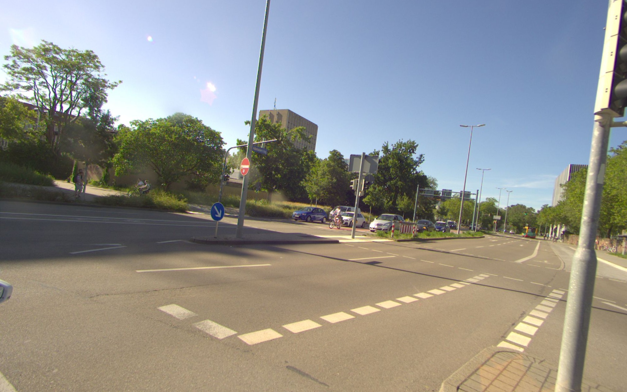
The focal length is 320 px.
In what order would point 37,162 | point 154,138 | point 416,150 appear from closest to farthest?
point 154,138 → point 37,162 → point 416,150

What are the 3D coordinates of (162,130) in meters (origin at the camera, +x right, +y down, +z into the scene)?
(-13.31, -6.23, 28.18)

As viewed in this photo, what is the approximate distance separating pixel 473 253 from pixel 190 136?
24.3 metres

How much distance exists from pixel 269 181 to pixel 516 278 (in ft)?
107

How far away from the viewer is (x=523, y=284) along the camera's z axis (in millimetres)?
9306

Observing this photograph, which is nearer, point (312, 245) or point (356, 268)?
point (356, 268)

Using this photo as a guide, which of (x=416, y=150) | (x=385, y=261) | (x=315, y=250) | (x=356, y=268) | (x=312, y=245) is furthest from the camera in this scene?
(x=416, y=150)

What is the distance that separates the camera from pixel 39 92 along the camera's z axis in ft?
141

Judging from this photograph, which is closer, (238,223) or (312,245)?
(312,245)

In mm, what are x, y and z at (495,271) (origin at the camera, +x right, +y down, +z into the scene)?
(6463, 2296, 11556)

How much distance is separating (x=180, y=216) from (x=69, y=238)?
12.4 meters

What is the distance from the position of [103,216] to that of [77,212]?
160cm

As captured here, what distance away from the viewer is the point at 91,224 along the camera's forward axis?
11.4 meters

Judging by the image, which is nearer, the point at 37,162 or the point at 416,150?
the point at 37,162

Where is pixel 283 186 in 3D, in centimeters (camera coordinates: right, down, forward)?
(-398, -224, 4055)

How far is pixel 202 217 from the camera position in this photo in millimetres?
21403

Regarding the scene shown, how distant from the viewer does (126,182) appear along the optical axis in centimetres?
3678

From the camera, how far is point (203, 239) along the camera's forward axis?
9996 millimetres

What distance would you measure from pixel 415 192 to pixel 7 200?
74760mm

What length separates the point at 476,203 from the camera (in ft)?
194

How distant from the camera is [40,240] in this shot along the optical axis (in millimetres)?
7345

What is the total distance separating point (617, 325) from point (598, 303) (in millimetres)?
5512

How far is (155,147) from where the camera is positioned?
28.0 m
